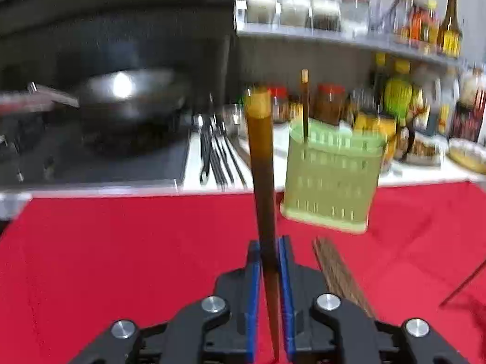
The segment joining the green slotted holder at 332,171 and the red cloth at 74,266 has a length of 38 centimetres.
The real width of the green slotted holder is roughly 13 centimetres.
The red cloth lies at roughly 30 centimetres from the camera.
